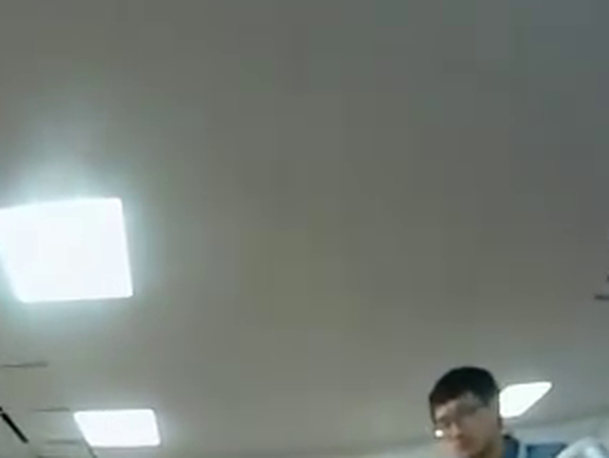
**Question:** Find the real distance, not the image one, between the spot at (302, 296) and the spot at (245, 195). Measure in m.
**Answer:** roughly 0.73 metres

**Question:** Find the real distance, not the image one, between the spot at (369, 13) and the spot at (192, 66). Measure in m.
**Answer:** roughly 0.61 metres

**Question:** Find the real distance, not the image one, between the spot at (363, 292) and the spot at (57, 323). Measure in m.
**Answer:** roughly 1.63 metres

